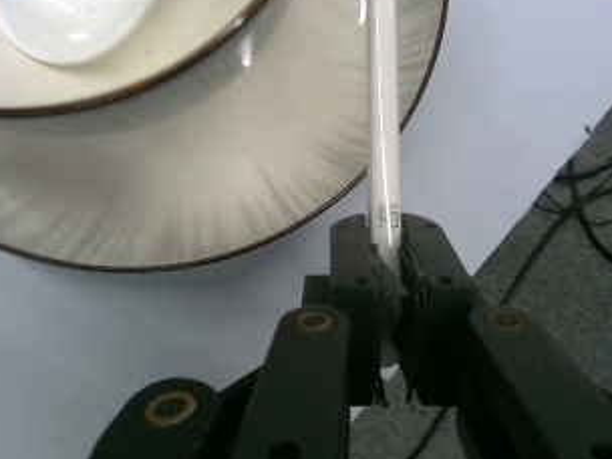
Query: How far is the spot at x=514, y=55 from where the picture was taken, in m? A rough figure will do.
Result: Somewhere near 0.16 metres.
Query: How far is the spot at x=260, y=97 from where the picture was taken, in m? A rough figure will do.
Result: Somewhere near 0.15 metres.
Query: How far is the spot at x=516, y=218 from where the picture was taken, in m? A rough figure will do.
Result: Somewhere near 0.16 metres.
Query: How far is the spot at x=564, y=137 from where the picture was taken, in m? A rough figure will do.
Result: Somewhere near 0.16 metres.
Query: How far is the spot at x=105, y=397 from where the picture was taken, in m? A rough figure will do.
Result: Somewhere near 0.15 metres.
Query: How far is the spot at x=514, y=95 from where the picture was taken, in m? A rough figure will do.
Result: Somewhere near 0.16 metres.
